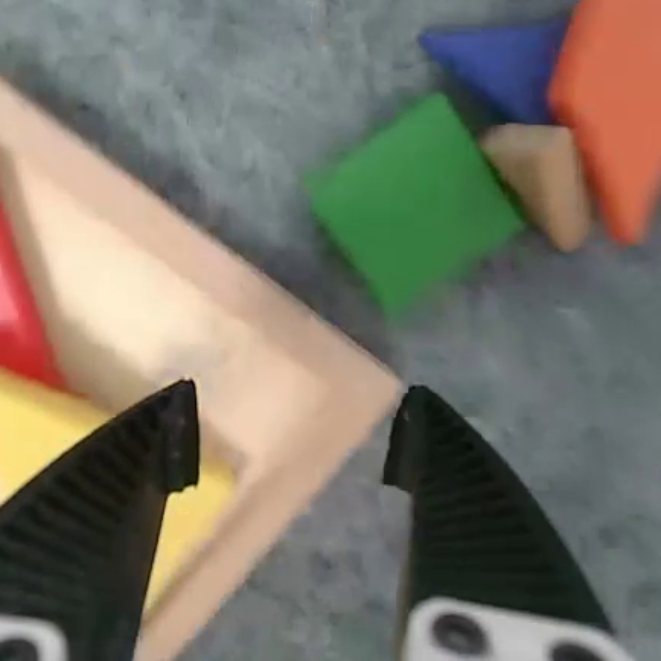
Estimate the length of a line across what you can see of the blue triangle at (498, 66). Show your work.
Real size ≈ 2.0 cm
Opposite edges: (493, 27), (506, 120)
Size in pixels = √((506 − 493)² + (120 − 27)²) = 94 px
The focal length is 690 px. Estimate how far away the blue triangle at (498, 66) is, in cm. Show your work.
Distance = focal length × real size / size in pixels = 690 × 2.0 / 94 = 14.7 cm
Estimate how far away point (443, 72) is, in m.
0.15
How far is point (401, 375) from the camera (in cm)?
16.9
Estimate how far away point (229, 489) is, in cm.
16.4
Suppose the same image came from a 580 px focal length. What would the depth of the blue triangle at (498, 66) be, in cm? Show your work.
Distance = focal length × real size / size in pixels = 580 × 2.0 / 94 = 12.3 cm
